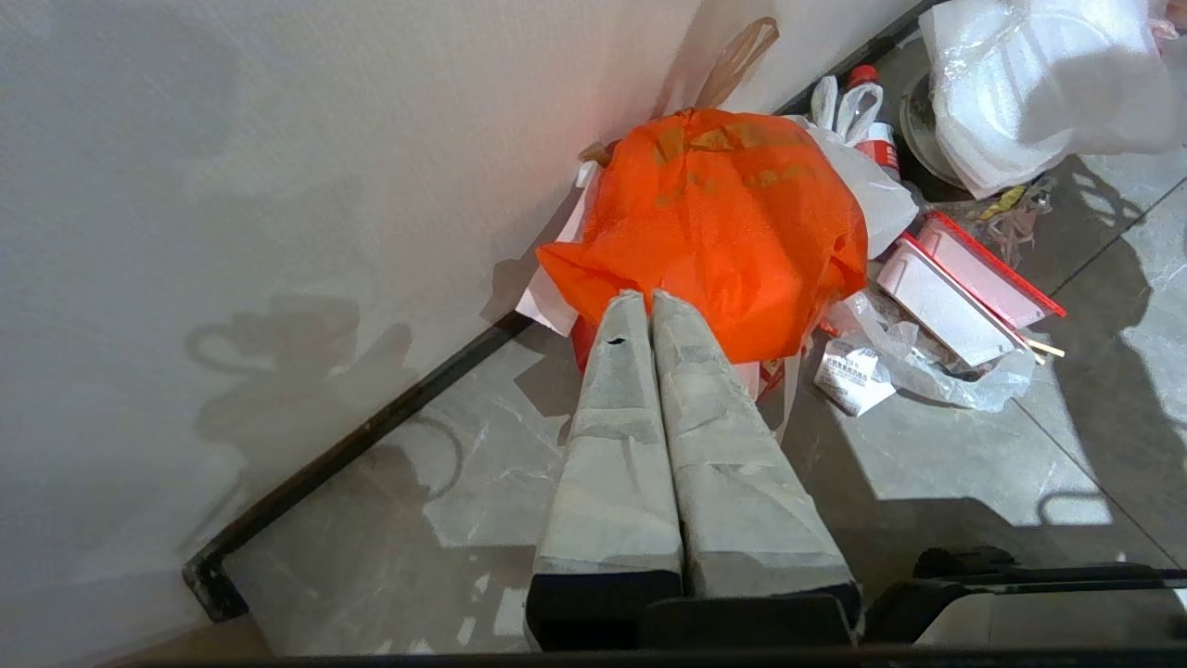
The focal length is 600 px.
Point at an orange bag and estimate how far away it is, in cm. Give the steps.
Position in the image: (727, 225)
Opposite edges: (616, 147), (804, 335)
Span in the image = sqrt((804 - 616)^2 + (335 - 147)^2) = 266 px
Physical span ≈ 19.5 cm
Distance from the camera = focal length * physical span / span in the image = 600 * 19.5 / 266 = 44.0 cm
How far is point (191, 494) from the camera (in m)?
0.52
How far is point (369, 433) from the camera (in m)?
0.66
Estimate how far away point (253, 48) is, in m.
0.24
